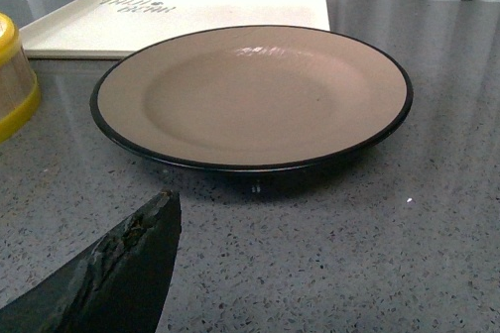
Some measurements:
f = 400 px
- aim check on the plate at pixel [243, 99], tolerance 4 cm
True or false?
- false
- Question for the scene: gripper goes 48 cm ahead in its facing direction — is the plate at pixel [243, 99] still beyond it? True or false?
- false
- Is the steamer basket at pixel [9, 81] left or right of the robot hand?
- left
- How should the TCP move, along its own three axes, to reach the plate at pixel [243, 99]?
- left 5.5 cm / down 8.3 cm / forward 21.1 cm
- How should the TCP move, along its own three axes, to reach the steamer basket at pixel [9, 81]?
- left 23.6 cm / down 6.2 cm / forward 20.1 cm
